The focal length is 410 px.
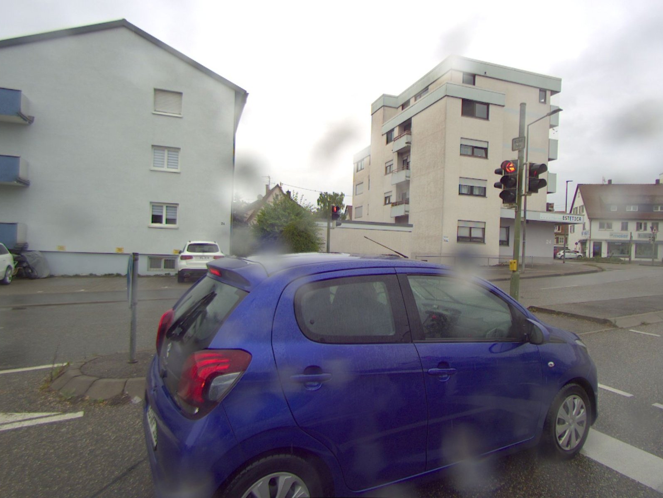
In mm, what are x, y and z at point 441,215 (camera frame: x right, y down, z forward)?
(7968, -2343, 29136)

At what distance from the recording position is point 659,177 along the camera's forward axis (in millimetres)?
75894

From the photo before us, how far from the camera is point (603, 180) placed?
70.8 m

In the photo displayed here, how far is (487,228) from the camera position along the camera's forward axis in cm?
3033

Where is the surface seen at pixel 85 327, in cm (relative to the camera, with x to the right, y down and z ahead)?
(-1118, 342, 1891)

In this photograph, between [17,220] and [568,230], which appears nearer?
[17,220]

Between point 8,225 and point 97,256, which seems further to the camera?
point 97,256

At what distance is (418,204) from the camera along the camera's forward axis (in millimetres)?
32017

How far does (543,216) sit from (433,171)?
10.2m

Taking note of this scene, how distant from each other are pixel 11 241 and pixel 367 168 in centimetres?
3599

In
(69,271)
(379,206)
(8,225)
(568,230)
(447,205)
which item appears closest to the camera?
(8,225)

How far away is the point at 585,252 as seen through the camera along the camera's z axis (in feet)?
220

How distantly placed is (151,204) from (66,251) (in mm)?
4148

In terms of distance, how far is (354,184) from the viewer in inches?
2022

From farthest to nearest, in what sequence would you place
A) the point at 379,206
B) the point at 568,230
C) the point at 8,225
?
1. the point at 568,230
2. the point at 379,206
3. the point at 8,225

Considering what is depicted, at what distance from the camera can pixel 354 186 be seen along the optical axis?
5130 cm

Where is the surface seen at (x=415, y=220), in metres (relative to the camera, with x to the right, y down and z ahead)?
(6.72, -2.21, 32.44)

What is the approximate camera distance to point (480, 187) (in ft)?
102

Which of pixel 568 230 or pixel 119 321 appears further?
pixel 568 230

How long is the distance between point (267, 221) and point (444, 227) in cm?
1564

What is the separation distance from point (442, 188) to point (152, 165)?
62.3ft

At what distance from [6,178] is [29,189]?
1.25m

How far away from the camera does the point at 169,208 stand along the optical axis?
66.7 ft
